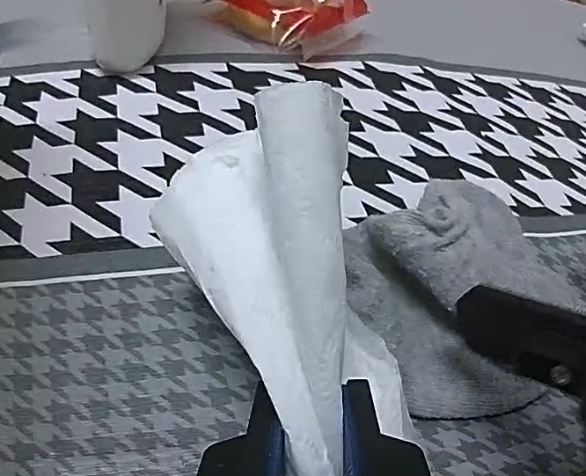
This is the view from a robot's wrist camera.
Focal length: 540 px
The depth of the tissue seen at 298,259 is 4.1 inches.
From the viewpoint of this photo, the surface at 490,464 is 5.6 inches away.
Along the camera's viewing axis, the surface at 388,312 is 6.7 inches out.
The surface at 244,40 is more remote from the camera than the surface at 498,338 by 5.9 inches.
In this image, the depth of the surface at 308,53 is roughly 10.7 inches.
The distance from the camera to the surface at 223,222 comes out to 4.5 inches.
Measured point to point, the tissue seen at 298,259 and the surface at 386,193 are 4.6 inches apart.
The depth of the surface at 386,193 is 8.5 inches.
